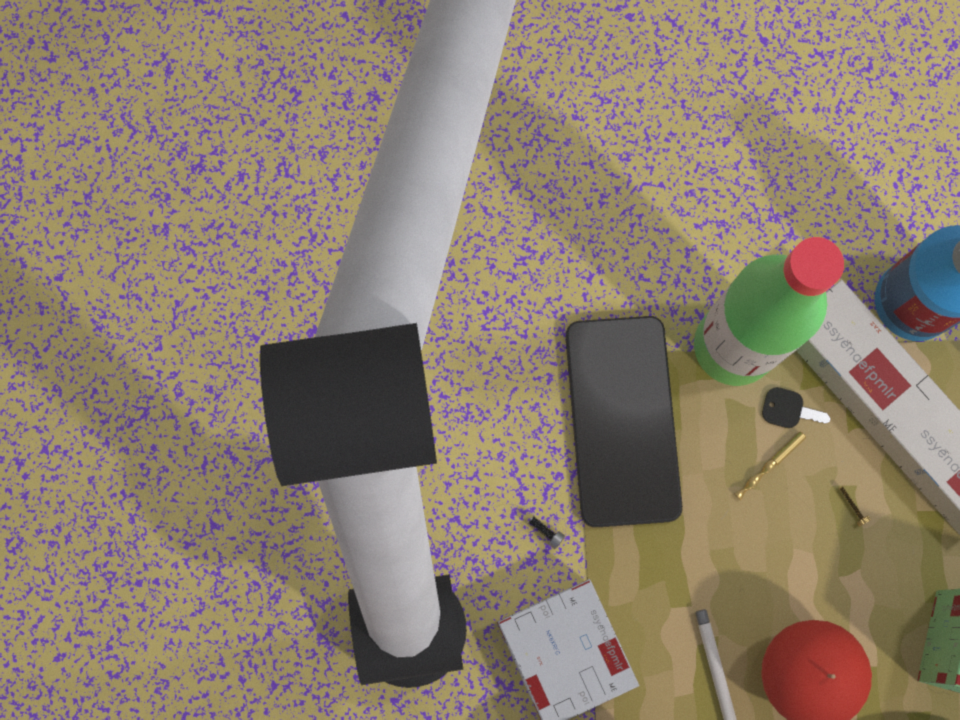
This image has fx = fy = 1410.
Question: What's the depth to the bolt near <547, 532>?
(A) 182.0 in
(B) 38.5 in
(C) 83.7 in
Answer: (B) 38.5 in

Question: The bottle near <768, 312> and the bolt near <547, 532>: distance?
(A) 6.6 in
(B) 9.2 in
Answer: (B) 9.2 in

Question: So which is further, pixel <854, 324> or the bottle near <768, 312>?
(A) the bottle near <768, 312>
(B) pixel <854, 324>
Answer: (B) pixel <854, 324>

